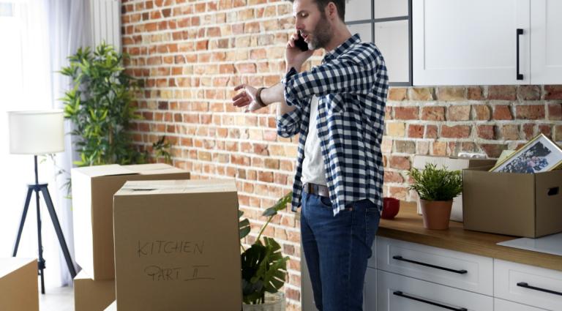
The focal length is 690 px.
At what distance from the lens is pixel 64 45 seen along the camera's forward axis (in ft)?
16.1

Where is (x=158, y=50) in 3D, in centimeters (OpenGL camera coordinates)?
(-85, 73, -477)

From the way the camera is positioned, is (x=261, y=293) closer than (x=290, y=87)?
No

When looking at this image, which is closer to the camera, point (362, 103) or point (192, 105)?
point (362, 103)

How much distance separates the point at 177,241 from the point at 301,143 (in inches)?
28.3

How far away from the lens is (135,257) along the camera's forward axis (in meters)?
2.02

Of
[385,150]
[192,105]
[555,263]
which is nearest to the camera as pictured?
[555,263]

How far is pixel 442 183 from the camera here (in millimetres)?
2518

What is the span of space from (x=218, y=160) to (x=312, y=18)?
2048 mm

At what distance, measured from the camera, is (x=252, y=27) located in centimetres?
397

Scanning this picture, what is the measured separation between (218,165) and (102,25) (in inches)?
61.8

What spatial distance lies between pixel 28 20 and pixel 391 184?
9.60 feet

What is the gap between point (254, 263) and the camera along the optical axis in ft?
10.2

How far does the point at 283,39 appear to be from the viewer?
3.77 metres

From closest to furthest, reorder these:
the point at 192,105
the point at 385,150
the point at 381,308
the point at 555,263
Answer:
the point at 555,263 → the point at 381,308 → the point at 385,150 → the point at 192,105

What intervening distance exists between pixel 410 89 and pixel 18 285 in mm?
1859

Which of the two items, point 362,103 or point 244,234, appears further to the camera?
point 244,234

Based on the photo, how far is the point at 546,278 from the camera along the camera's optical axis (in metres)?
2.10

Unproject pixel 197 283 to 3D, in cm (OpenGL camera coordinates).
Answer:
(-25, -38, -204)

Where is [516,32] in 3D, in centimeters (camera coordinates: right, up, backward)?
(80, 42, -235)

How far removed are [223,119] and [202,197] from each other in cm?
226

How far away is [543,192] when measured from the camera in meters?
2.33

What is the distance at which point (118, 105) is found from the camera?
490 centimetres
